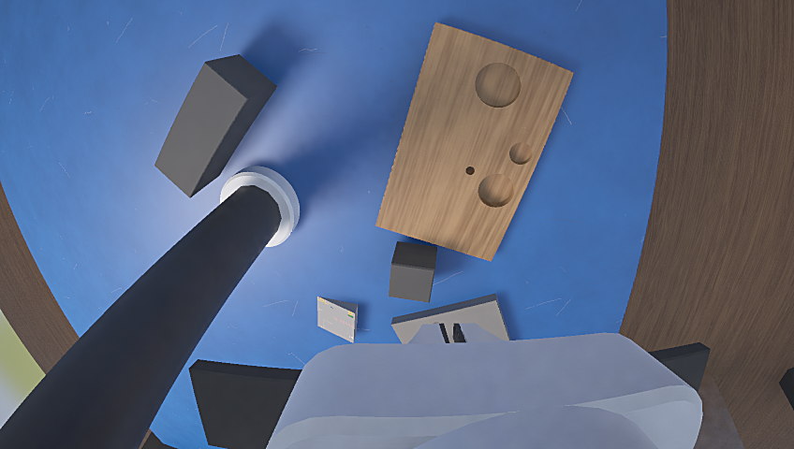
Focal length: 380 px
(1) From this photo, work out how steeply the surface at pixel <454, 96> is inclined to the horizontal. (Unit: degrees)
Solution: Roughly 0°.
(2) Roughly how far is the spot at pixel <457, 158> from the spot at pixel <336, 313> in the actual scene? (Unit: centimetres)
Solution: Roughly 24.1 cm.
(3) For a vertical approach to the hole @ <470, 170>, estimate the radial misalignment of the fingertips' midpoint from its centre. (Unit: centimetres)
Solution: Roughly 3.1 cm.
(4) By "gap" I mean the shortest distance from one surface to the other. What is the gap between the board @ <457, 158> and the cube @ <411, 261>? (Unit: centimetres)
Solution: Roughly 0.8 cm.
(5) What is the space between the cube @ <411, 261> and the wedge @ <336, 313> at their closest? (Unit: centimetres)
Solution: Roughly 6.8 cm.
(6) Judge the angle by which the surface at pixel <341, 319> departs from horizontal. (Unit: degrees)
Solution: Roughly 18°.
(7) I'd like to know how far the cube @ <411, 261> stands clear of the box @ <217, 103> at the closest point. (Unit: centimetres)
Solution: Roughly 19.3 cm.
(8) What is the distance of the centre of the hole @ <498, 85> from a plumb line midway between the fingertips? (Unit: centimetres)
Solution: Roughly 6.4 cm.
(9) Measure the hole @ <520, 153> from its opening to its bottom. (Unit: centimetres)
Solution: Roughly 0.7 cm.
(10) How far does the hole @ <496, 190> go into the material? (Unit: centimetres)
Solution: Roughly 1.0 cm.
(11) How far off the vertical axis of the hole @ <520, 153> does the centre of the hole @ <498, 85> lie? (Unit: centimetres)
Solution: Roughly 6.5 cm.
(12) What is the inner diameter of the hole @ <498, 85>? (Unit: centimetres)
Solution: Roughly 3.9 cm.
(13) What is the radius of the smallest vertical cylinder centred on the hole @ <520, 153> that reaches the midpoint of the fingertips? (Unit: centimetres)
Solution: Roughly 6.1 cm.
